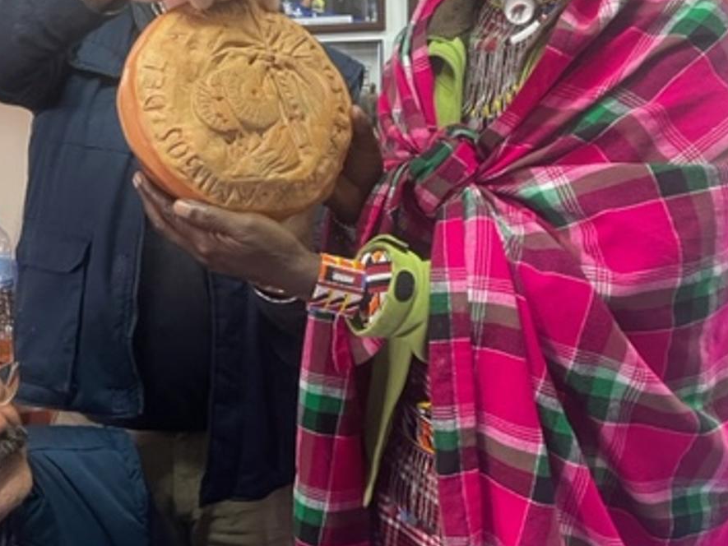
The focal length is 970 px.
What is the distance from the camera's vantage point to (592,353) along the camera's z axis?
848mm

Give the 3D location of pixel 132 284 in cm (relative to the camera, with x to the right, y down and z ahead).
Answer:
(-26, 1, 109)

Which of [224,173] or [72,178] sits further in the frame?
[72,178]

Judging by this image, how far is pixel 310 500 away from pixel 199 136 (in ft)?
1.40

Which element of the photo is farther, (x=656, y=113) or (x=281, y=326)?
(x=281, y=326)

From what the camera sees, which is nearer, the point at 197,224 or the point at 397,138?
the point at 197,224

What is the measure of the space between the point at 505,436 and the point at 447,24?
0.44 metres

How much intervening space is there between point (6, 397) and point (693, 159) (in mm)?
717

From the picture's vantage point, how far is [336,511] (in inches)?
40.0

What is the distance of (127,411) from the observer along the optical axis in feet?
3.72

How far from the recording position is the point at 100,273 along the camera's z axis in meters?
1.09

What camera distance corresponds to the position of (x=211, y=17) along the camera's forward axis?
0.84m

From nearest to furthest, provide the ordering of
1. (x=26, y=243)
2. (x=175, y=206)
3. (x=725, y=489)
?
(x=175, y=206) → (x=725, y=489) → (x=26, y=243)

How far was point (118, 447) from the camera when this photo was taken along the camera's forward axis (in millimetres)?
1165

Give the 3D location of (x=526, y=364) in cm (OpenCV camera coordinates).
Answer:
(14, 8, 85)

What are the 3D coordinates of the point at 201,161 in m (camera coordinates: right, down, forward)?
(-0.13, -0.09, 0.79)

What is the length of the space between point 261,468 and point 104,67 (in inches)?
20.0

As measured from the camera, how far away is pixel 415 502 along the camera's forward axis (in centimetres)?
99

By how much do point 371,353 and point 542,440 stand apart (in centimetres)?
19

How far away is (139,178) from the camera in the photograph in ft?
2.71

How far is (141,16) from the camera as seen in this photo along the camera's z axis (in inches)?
43.6

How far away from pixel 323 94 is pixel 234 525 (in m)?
0.63

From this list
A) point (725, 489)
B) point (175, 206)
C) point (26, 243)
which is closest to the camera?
point (175, 206)
